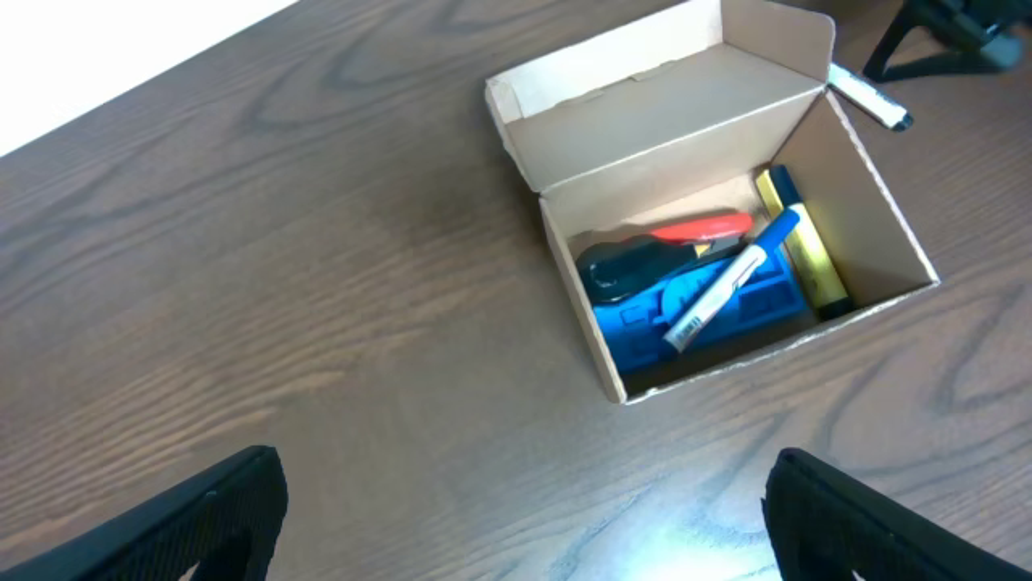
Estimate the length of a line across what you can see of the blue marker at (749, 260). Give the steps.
Physical size ~ 12.7 cm
Opposite edges: (671, 345), (795, 211)
Size in the image = sqrt((795 - 671)**2 + (345 - 211)**2) = 183 px
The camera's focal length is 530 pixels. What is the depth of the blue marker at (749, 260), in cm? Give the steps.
Depth = focal length * physical size / size in the image = 530 * 12.7 / 183 = 36.8 cm
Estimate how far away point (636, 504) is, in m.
0.372
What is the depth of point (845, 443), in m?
0.367
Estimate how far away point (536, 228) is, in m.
0.425
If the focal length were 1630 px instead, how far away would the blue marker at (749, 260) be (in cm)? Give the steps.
Depth = focal length * physical size / size in the image = 1630 * 12.7 / 183 = 113.1 cm
